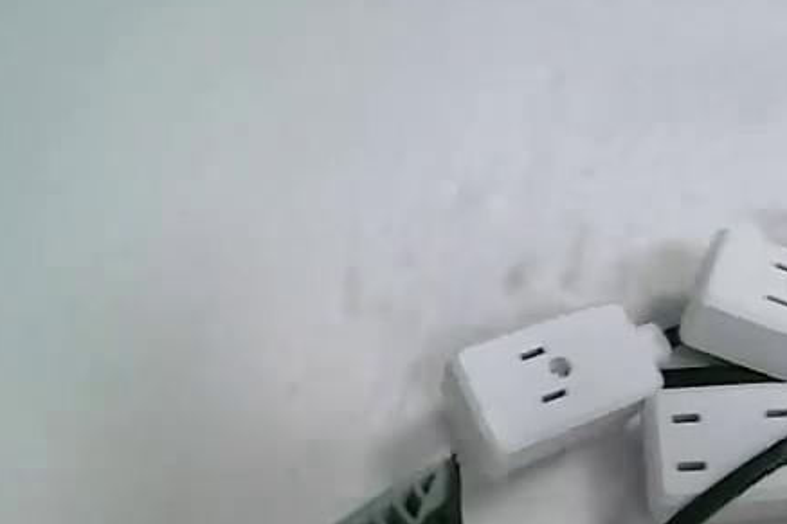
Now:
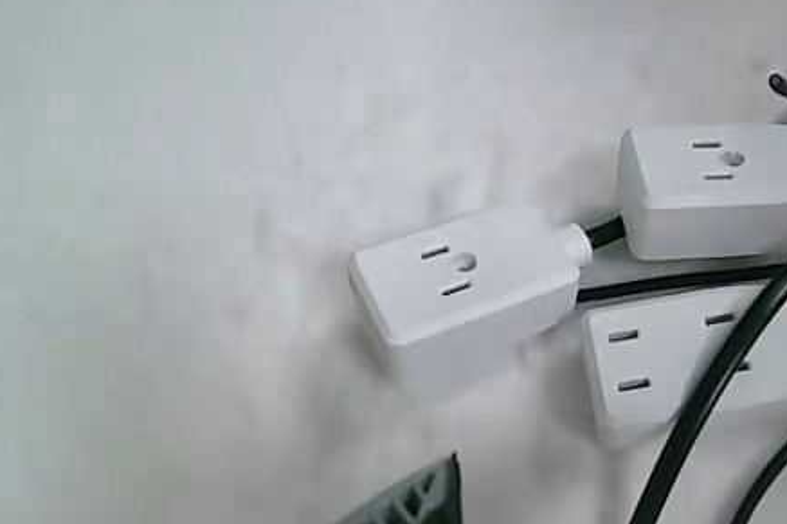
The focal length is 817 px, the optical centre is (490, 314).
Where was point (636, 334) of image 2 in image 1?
[698, 417]
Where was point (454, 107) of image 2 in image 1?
[542, 192]
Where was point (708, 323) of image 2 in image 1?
[768, 415]
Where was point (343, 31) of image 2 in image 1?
[446, 115]
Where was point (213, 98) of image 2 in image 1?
[324, 164]
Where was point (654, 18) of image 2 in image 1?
[733, 128]
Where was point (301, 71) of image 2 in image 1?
[406, 147]
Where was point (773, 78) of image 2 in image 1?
out of view
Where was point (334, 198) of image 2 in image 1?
[425, 265]
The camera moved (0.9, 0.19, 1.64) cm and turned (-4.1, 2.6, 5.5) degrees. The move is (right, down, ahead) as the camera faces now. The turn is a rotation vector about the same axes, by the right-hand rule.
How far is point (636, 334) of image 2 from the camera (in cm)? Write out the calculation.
Same point in image 1: (698, 417)
Lens distortion: small
With the camera's turn undone = (698, 417) rotated by (4.1, -2.6, -5.5) degrees = (664, 339)
Disparity in x = 664 - 636 = 28 px
Pixels from centre = 664 - 490 = 174 px
Depth = (focal length * move right - pixels from centre * move ahead) / disparity = (817 * 0.9 - 174 * 1.64) / 28 = (735.3 - 285.36) / 28 = 449.94 / 28 = 16.1 cm
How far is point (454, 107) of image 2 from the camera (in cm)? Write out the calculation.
Same point in image 1: (542, 192)
Lens distortion: small
With the camera's turn undone = (542, 192) rotated by (4.1, -2.6, -5.5) degrees = (490, 129)
Disparity in x = 490 - 454 = 36 px
Pixels from centre = 490 - 490 = 0 px
Depth = (focal length * move right - pixels from centre * move ahead) / disparity = (817 * 0.9 - 0 * 1.64) / 36 = (735.3 - 0) / 36 = 735.3 / 36 = 20.4 cm
